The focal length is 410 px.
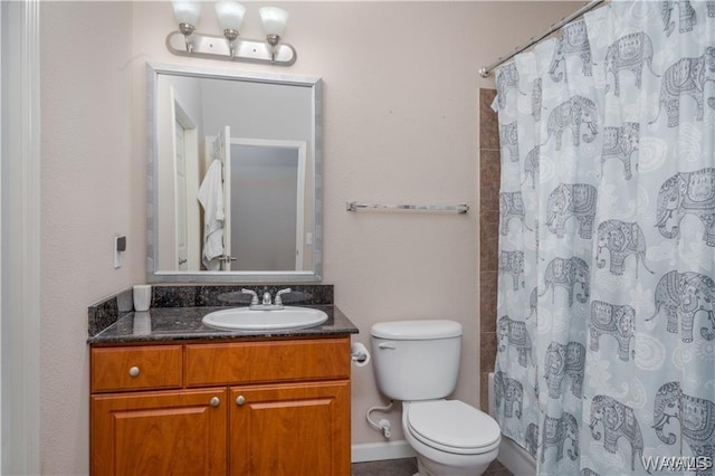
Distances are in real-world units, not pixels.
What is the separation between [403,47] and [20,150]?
175cm

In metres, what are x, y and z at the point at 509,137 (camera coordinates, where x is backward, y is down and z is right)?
(-2.02, -0.50, 0.76)

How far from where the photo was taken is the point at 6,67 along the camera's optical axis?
40.2 inches

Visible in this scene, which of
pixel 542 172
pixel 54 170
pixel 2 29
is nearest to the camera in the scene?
pixel 2 29

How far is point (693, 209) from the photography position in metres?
1.15

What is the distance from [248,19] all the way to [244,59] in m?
0.20

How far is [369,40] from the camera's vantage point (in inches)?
82.6

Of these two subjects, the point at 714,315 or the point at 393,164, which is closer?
the point at 714,315

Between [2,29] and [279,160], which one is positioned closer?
[2,29]

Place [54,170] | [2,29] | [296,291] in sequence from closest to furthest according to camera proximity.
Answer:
[2,29], [54,170], [296,291]

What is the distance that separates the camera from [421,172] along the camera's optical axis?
2158 mm

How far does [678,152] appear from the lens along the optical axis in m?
1.19

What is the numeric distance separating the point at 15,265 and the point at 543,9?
2703 millimetres

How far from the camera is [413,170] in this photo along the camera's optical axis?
7.05 feet

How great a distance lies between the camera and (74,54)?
1313mm

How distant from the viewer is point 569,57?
5.32 feet

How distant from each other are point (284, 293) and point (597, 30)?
167 cm

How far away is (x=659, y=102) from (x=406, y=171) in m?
1.12

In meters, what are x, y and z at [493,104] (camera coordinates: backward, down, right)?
(-2.14, -0.70, 0.72)

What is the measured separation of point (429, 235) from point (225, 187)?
3.51 ft

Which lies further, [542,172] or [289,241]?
[289,241]

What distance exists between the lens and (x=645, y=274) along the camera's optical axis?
1.27m

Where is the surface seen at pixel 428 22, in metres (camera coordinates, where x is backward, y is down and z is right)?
(-2.17, -1.15, 0.38)
